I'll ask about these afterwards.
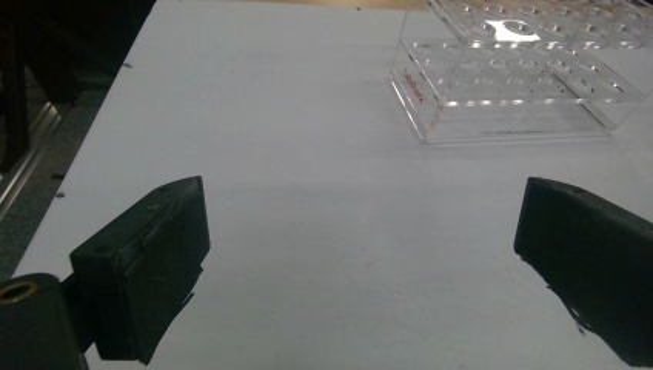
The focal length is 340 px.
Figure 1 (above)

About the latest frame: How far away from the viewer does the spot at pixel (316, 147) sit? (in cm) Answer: 21.1 cm
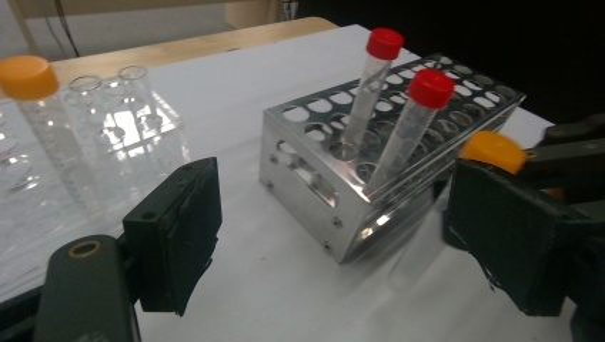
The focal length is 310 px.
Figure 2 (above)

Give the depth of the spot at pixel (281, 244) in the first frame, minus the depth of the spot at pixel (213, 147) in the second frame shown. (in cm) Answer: -13.0 cm
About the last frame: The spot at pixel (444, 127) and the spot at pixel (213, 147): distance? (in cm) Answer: 20.2 cm
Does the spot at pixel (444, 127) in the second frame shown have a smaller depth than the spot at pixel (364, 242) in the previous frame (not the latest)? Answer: No
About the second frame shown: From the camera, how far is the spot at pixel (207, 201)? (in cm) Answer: 8.7 cm
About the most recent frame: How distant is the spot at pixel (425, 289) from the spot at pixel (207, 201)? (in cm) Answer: 19.4 cm
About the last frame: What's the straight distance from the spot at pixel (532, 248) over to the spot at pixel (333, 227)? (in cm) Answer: 14.9 cm
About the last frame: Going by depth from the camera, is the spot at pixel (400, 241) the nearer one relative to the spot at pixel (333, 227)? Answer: No
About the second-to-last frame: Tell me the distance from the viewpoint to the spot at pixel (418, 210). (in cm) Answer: 18.5 cm
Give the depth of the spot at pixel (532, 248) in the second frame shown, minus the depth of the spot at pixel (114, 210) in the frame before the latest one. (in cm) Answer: -9.9 cm
